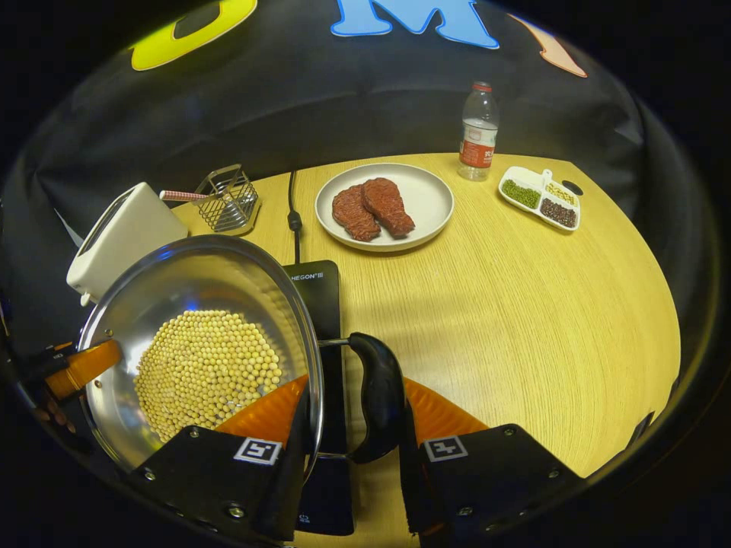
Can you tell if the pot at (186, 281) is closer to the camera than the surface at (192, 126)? yes
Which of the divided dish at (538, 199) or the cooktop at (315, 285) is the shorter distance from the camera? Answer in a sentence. Between the divided dish at (538, 199) and the cooktop at (315, 285), the one that comes first in depth is the cooktop.
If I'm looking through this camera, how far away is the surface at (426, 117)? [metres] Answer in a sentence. In this image, the depth of the surface at (426, 117) is roughly 0.398 m.
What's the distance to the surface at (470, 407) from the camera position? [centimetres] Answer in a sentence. Relative to the camera, the surface at (470, 407) sits at a depth of 19.0 cm.
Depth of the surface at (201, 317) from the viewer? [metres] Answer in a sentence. Measured from the camera, the surface at (201, 317) is 0.203 m away.
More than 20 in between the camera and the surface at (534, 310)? no
